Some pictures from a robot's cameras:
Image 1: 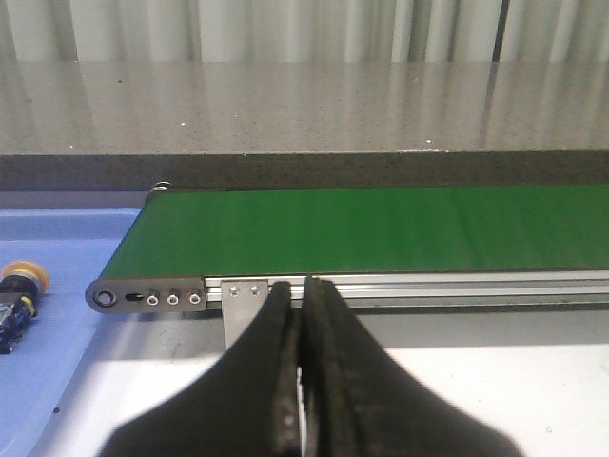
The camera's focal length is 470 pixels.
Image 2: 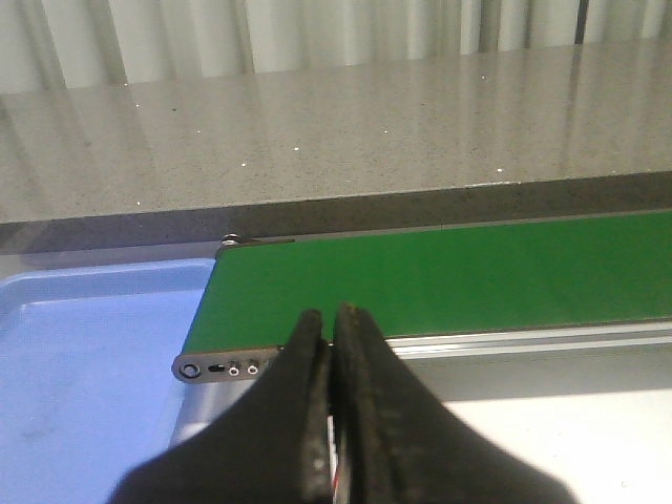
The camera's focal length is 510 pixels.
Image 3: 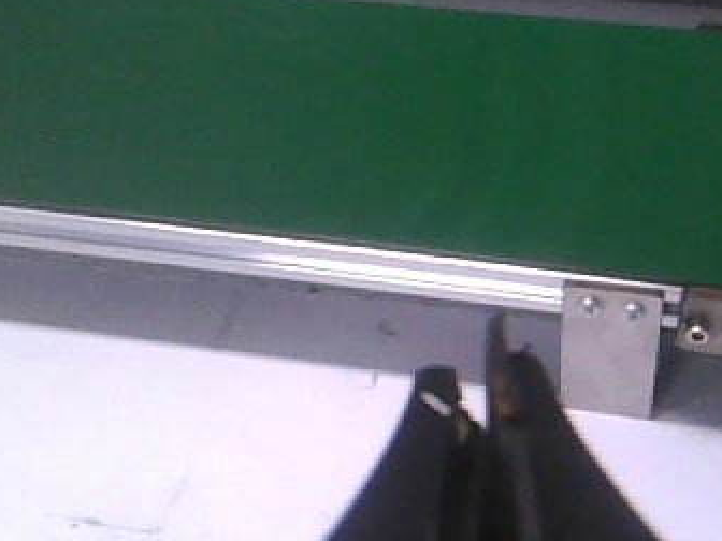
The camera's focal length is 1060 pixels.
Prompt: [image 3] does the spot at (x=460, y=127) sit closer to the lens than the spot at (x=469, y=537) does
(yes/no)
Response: no

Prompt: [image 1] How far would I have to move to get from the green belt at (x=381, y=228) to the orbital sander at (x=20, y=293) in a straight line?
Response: roughly 29.9 centimetres

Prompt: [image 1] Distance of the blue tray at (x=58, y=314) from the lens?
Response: 40.2 centimetres.

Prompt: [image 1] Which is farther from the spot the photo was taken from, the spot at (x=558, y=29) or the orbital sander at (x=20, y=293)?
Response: That's the spot at (x=558, y=29).

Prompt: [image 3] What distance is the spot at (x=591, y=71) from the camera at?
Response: 42.2 centimetres.

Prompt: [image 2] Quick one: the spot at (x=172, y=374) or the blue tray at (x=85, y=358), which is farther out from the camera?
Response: Farther: the blue tray at (x=85, y=358)

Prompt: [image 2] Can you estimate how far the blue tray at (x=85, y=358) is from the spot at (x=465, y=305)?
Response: Close to 35.5 centimetres.

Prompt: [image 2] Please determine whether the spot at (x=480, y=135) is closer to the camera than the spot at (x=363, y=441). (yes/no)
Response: no

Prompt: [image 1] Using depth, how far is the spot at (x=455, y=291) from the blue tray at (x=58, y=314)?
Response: My estimate is 32.7 centimetres.

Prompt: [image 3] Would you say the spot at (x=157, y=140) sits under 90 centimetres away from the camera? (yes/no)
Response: yes

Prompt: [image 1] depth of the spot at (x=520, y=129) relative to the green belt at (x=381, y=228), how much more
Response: Looks like 18.4 centimetres.

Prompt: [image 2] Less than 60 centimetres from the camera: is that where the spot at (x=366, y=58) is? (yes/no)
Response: no

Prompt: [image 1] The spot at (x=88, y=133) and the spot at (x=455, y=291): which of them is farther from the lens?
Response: The spot at (x=88, y=133) lies farther out.

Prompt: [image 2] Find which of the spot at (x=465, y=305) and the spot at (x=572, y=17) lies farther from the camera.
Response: The spot at (x=572, y=17) lies farther out.

